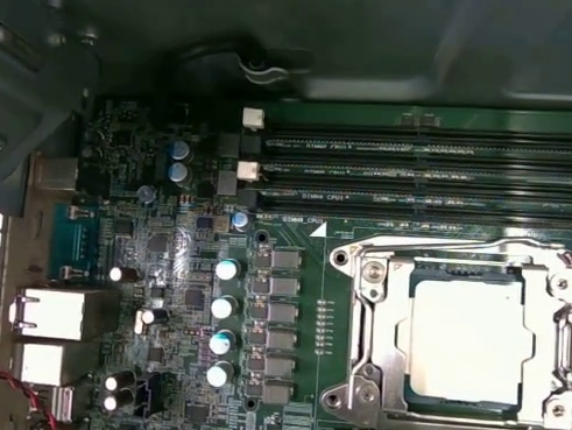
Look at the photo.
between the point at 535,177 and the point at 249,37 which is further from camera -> It's the point at 535,177.
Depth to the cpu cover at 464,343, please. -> 166 millimetres.
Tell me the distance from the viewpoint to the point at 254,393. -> Maybe 179 millimetres.
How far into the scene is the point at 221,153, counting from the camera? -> Somewhere near 190 millimetres.
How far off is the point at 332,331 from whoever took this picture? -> The depth is 179 millimetres.
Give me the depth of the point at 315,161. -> It's roughly 186 millimetres from the lens.
